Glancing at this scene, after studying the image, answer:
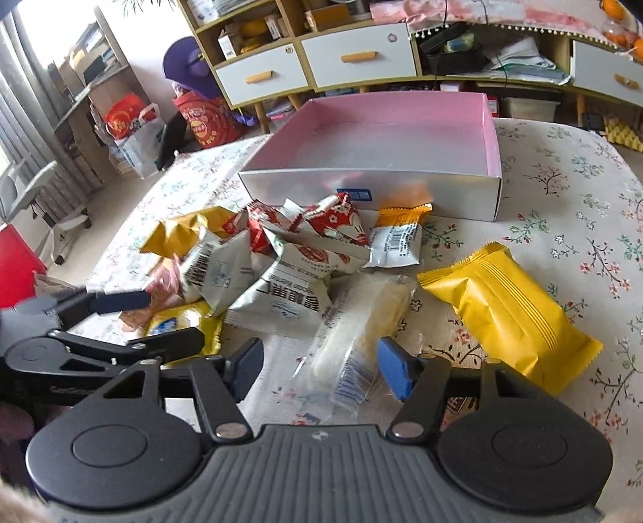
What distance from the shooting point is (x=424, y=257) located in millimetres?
219

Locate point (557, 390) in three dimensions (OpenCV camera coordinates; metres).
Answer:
(0.129, 0.063, 0.114)

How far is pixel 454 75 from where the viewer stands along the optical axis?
2.432ft

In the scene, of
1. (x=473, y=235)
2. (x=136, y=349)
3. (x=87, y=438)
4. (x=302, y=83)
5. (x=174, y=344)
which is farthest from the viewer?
(x=302, y=83)

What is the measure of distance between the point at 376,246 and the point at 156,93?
6.200 feet

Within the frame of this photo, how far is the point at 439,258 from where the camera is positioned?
0.704 feet

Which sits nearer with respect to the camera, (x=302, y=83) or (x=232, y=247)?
(x=232, y=247)

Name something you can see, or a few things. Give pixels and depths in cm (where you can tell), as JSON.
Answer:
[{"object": "pink box", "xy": [373, 136], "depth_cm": 35.1}, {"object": "clear-wrapped pastry", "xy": [357, 322]}]

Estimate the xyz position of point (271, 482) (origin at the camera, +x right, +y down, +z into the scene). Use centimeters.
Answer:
(-0.8, 3.6, 4.2)

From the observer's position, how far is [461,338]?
0.567 feet

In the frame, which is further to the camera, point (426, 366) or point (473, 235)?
point (473, 235)

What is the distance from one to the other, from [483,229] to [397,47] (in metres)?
0.863

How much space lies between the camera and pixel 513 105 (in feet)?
2.459

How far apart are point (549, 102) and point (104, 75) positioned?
221.3cm

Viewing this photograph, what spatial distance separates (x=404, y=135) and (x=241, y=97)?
39.07 inches

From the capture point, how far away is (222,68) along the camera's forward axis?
3.095ft

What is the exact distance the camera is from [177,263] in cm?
26.4

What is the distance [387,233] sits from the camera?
22.4 centimetres
